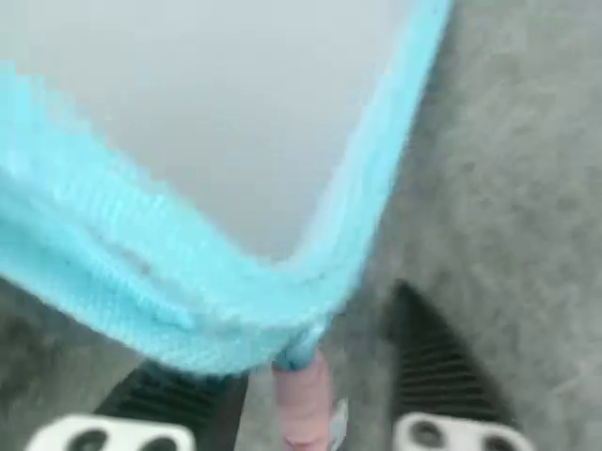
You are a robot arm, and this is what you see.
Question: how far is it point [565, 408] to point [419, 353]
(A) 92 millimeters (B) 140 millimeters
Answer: B

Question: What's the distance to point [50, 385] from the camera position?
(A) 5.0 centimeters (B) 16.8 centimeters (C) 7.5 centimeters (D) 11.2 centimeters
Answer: B

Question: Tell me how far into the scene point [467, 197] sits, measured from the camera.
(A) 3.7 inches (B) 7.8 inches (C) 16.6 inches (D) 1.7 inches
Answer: B

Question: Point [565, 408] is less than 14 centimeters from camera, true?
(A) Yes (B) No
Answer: B

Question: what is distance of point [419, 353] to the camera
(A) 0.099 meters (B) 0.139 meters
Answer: A

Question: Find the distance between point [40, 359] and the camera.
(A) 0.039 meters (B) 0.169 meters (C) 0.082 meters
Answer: B

